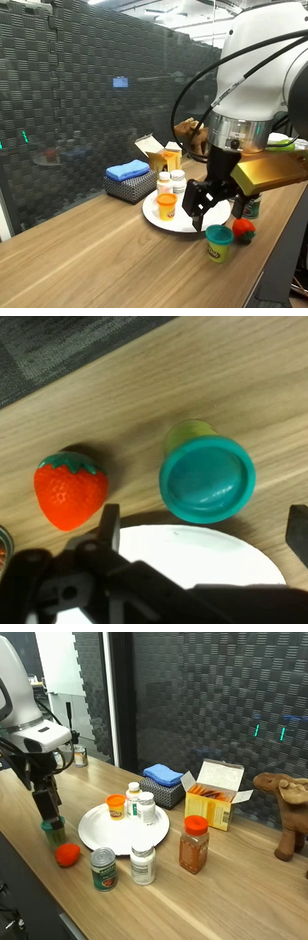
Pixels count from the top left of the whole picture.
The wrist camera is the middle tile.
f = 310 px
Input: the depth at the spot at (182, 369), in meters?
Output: 0.194 m
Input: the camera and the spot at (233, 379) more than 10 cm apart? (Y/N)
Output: Y
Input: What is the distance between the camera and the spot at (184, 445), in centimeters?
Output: 15.8 cm
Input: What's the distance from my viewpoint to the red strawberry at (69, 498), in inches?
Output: 7.2 in
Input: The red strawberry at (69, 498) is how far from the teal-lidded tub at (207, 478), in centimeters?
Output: 8.0 cm
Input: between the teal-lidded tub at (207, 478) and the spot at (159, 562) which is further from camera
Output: The spot at (159, 562)
